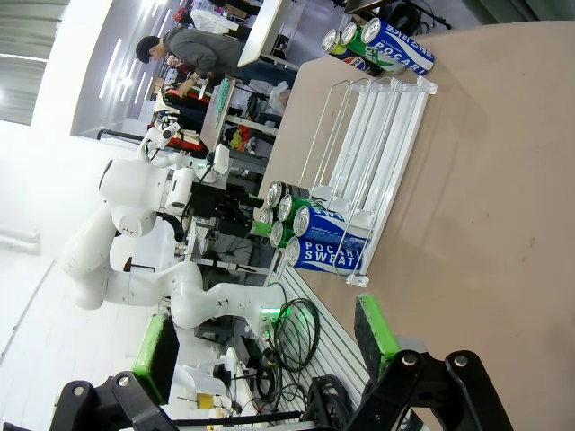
### From the camera, how far is the point at x=15, y=131?
128.4 inches.

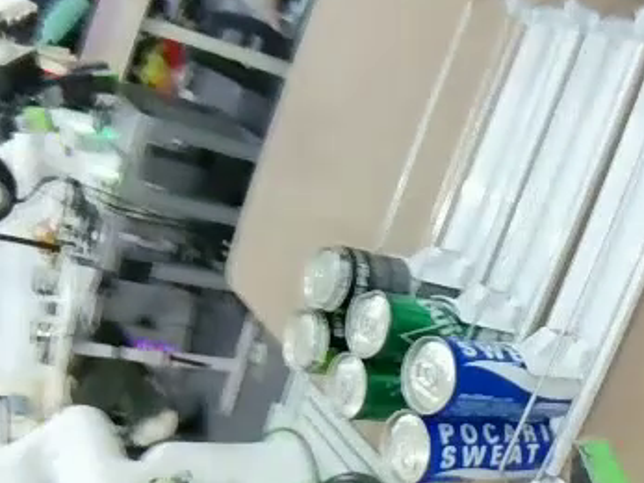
### From the camera, how far is the point at x=166, y=182?
112.6 inches.

